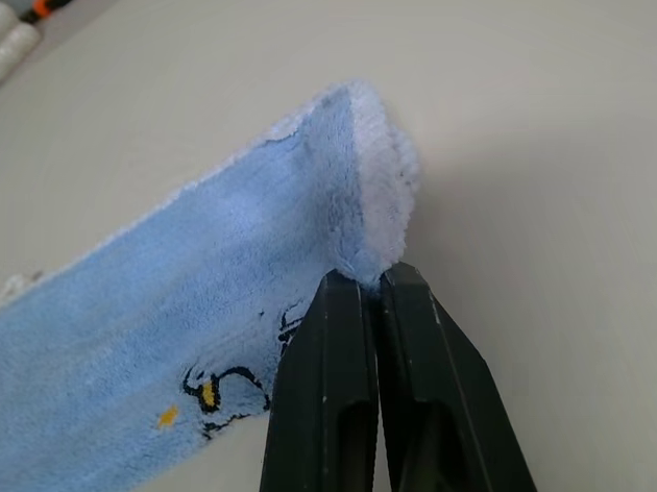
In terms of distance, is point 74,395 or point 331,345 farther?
point 74,395

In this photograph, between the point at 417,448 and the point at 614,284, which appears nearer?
the point at 417,448

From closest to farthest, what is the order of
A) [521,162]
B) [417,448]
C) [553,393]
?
1. [417,448]
2. [553,393]
3. [521,162]

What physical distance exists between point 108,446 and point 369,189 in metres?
0.113

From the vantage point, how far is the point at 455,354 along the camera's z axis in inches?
2.59

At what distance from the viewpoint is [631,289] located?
97 mm

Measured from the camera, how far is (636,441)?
0.275 feet

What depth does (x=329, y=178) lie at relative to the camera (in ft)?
0.362

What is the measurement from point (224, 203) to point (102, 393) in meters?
0.077

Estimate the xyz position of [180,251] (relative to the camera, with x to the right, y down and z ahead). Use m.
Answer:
(-0.054, 0.002, 0.151)

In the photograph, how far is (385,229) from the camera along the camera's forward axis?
9.0cm

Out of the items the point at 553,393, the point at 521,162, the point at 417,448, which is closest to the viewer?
the point at 417,448

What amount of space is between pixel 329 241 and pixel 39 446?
0.130m

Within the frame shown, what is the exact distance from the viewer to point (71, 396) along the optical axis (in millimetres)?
145

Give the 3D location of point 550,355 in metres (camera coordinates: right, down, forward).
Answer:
(0.052, 0.026, 0.096)

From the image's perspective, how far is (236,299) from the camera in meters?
0.127

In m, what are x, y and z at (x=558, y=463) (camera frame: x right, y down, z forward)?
(0.048, 0.046, 0.087)

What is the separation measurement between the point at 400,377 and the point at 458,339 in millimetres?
12

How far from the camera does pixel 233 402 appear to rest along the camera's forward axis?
112 mm

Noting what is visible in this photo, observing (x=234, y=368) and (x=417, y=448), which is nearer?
(x=417, y=448)

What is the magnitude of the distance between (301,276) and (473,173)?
6.0cm

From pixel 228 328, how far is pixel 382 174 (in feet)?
0.211

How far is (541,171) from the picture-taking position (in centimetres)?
11.9
